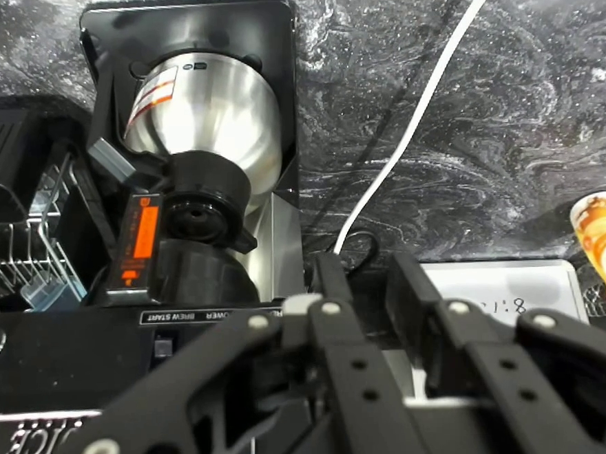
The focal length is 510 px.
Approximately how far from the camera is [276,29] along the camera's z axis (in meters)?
0.525

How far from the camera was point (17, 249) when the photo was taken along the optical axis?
2.272ft

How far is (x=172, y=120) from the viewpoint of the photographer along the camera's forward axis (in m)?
0.475

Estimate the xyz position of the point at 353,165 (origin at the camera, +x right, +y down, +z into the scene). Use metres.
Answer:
(0.068, -0.084, 0.691)

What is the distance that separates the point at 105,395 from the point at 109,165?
23.9cm

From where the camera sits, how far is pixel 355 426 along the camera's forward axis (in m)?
0.079

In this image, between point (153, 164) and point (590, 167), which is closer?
point (153, 164)

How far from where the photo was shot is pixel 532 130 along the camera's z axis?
0.663 meters

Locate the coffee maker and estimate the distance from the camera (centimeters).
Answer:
[68, 367], 26.4 centimeters

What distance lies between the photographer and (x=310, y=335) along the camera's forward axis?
0.119m

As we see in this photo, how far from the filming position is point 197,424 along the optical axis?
0.307ft

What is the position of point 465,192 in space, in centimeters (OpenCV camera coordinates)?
(23.4, -5.0, 74.7)

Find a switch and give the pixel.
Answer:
(162, 347)

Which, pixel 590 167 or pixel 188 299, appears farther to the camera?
pixel 590 167

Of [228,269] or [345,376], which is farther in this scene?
[228,269]

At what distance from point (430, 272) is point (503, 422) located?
0.803 m

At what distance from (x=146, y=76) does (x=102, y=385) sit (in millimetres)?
393

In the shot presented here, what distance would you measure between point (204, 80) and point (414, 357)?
0.417m

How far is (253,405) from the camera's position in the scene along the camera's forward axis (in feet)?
0.394
